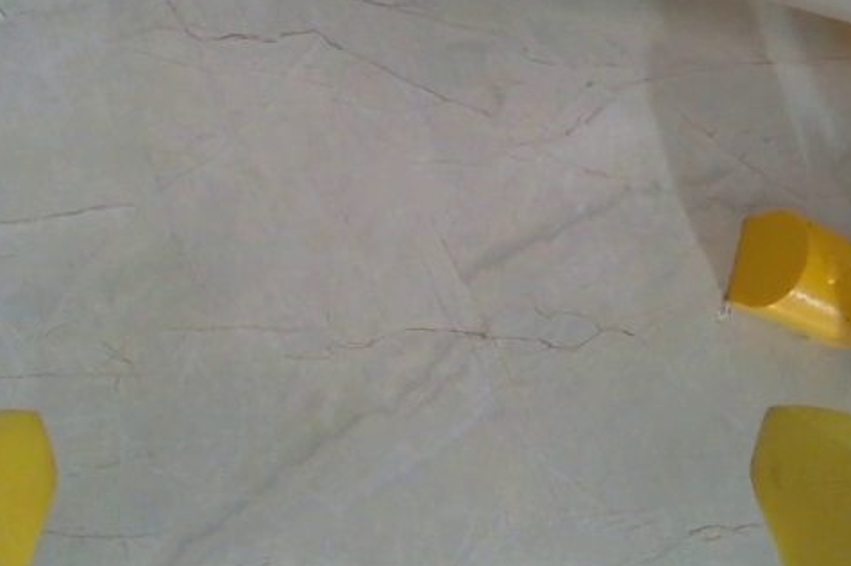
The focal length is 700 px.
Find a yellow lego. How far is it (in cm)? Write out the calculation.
Position in the image: (801, 275)
Endpoints: (800, 330), (839, 236)
Size in the image = sqrt((839 - 800)**2 + (330 - 236)**2) = 102 px
Physical size ~ 3.2 cm
Distance from the camera = focal length * physical size / size in the image = 700 * 3.2 / 102 = 22.0 cm
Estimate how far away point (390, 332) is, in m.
0.202
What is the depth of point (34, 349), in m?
0.175
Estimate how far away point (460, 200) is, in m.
0.213
